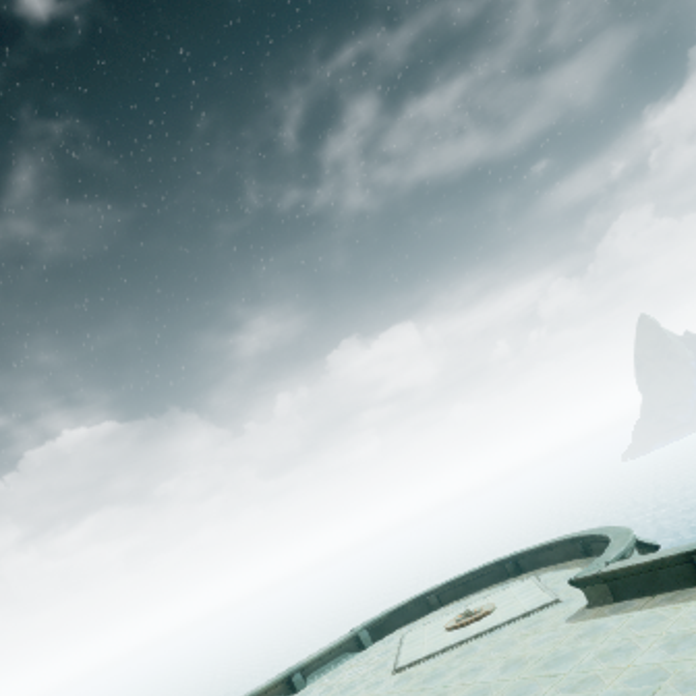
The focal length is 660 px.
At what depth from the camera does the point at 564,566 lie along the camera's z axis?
25.2m

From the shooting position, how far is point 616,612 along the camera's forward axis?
16.6m

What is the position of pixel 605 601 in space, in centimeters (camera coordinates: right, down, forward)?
(688, 706, 1766)

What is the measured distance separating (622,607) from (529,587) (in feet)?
24.2

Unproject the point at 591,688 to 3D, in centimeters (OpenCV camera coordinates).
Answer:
(466, 673, 1240)

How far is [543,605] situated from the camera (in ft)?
66.1

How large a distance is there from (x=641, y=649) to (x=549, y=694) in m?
2.11

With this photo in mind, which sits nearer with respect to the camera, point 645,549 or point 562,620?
point 562,620

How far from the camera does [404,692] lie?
57.5 feet

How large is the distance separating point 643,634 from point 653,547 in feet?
24.5

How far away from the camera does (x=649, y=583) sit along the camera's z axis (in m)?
16.8

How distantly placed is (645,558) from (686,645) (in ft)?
14.9

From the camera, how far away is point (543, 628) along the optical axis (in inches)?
706

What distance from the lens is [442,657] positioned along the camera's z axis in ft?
64.3

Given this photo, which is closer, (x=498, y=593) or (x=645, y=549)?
(x=645, y=549)

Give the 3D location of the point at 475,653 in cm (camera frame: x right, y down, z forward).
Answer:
(364, 905, 1844)

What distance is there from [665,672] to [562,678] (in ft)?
8.17

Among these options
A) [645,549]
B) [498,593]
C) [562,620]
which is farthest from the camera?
[498,593]

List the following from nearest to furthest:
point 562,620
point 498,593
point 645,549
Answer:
1. point 562,620
2. point 645,549
3. point 498,593

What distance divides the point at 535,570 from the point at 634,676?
15364 millimetres

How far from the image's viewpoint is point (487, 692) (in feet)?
48.1

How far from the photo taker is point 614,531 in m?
22.6
